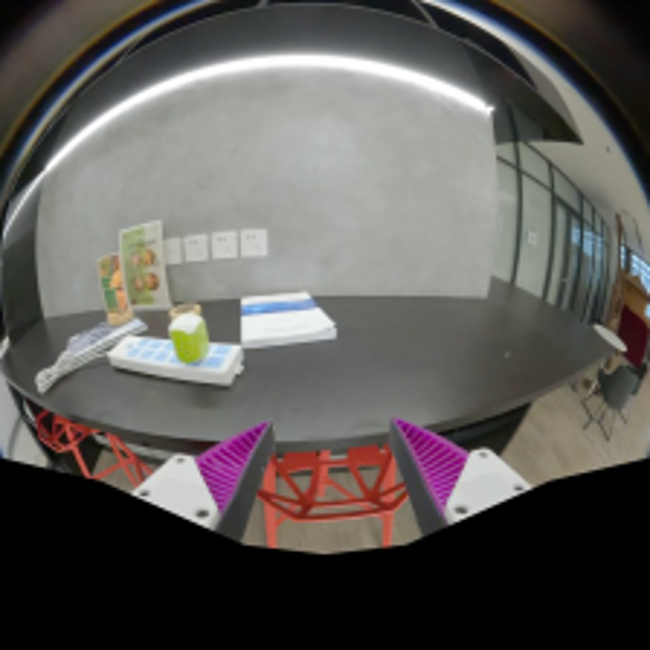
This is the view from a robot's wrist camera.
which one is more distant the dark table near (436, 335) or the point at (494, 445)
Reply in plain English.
In terms of distance to the camera, between the dark table near (436, 335) and the point at (494, 445) the larger belongs to the point at (494, 445).
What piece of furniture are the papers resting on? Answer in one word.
Table
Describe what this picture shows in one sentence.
A gripper with purple ridged fingers faces a dark table against a grey wall, with a green item on a white and blue tray, some papers and two upright cards on the table.
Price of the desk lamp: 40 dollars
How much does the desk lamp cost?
40 dollars
